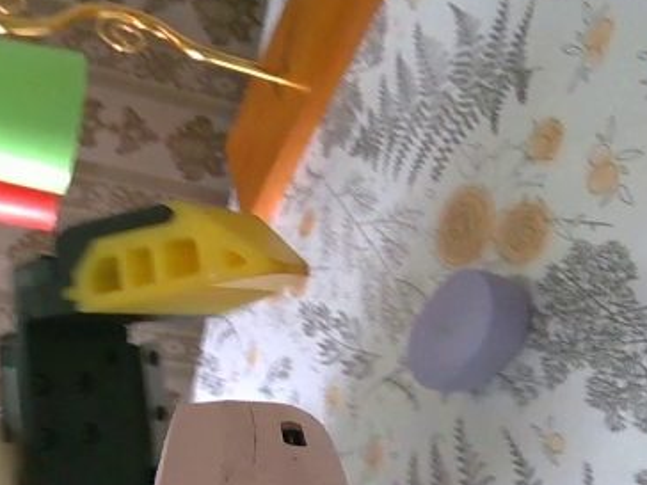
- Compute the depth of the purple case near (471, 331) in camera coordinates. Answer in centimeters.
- approximately 28.7 cm
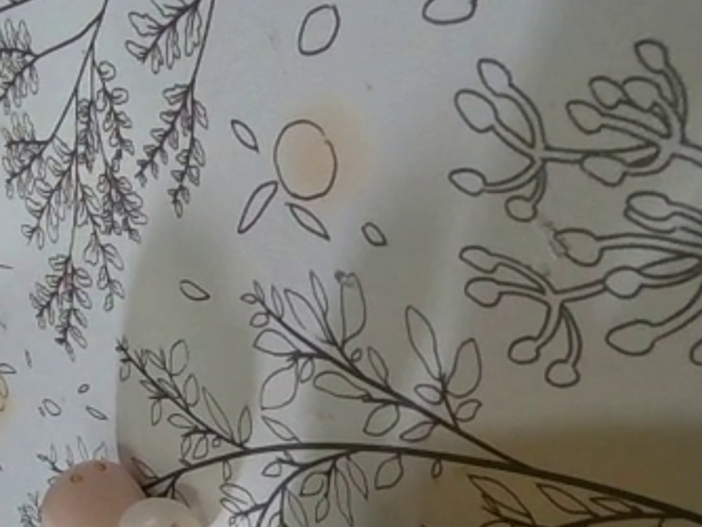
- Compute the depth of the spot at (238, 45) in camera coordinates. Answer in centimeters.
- approximately 9.3 cm
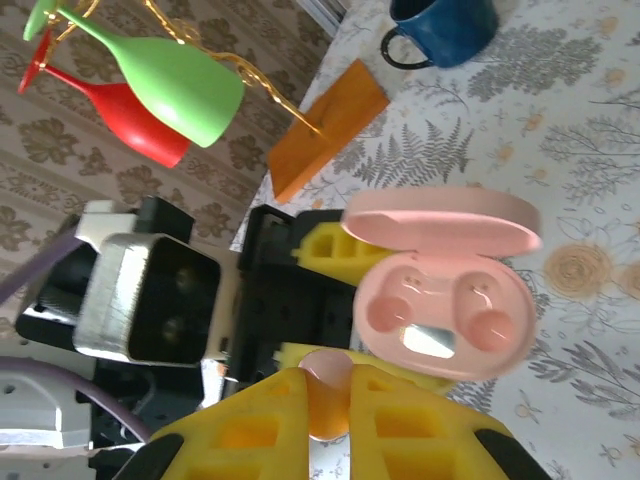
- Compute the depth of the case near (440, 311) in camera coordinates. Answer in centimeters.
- approximately 12.5 cm
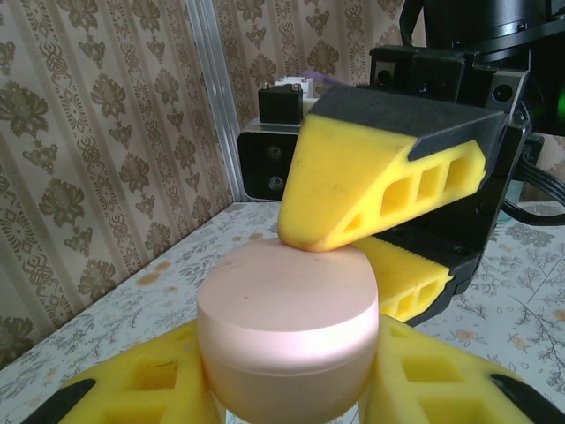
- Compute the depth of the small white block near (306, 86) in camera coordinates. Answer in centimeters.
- approximately 19.4 cm
